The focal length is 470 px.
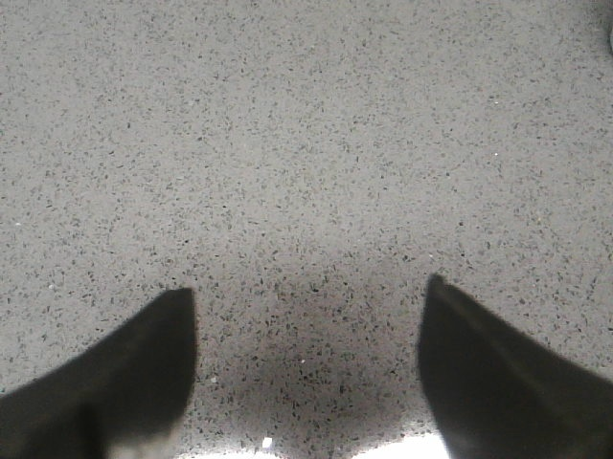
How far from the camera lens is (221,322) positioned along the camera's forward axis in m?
0.267

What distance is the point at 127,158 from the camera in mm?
305

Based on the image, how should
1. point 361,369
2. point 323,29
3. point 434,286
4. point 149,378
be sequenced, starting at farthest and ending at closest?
point 323,29 > point 361,369 > point 434,286 > point 149,378

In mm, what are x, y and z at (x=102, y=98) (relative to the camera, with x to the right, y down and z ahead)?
(-139, -75, 321)

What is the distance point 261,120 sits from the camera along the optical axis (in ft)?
1.026

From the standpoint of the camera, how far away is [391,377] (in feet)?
0.837

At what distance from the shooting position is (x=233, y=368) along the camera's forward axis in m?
0.258

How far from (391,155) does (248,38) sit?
13.4 cm

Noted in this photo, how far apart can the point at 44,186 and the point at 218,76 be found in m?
0.133

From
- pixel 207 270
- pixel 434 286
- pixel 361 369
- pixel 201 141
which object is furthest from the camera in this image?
pixel 201 141

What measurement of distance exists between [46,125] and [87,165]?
44 millimetres

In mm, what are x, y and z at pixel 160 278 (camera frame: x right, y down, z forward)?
(-86, 41, 277)

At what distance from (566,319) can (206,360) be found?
20.1cm

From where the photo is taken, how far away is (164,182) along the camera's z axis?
29.8cm

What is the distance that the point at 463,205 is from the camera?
289 mm

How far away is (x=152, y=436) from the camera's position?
3.58 inches

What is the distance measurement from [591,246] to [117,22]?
0.350m

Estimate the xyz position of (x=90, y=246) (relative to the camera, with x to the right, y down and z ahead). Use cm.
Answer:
(-13.0, 2.3, 28.4)

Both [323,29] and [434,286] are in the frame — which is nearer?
[434,286]

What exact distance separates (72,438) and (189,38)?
315mm

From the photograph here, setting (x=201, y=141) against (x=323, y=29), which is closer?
(x=201, y=141)

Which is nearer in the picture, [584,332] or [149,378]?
[149,378]

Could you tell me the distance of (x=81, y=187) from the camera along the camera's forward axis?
0.298 meters
